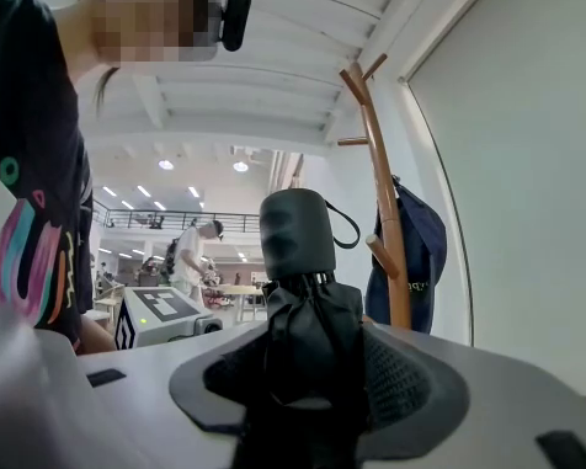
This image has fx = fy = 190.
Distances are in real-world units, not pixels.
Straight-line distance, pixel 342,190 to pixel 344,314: 190.6 cm.
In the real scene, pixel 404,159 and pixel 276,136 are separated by 162.4 cm, point to point.
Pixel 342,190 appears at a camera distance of 186.6 cm.
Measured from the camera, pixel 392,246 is 28.0 cm away.
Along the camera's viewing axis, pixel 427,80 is 89.2 cm out.
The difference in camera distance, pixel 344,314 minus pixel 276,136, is -200.7 cm.
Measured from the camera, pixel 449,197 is 83.3 cm away.
